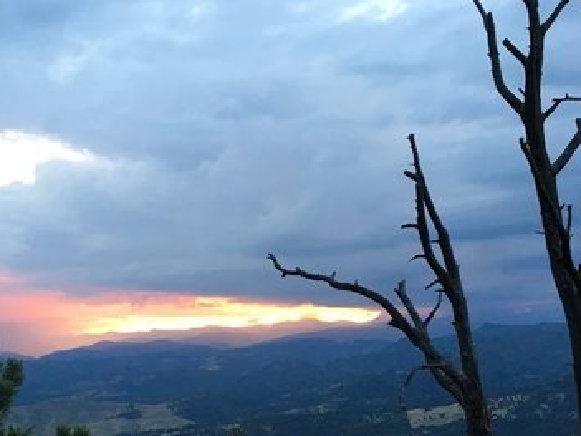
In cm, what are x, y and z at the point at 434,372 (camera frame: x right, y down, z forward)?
(101, 110, 583)

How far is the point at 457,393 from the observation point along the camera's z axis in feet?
19.0

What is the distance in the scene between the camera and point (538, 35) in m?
5.32

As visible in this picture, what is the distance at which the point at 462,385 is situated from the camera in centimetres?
581

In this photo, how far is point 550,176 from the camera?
5.17 m

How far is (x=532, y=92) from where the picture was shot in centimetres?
529

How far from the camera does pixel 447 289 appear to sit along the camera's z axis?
5.92 metres

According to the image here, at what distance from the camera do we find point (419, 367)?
5.29 meters

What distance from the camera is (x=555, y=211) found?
4740 mm

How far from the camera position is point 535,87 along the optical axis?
208 inches
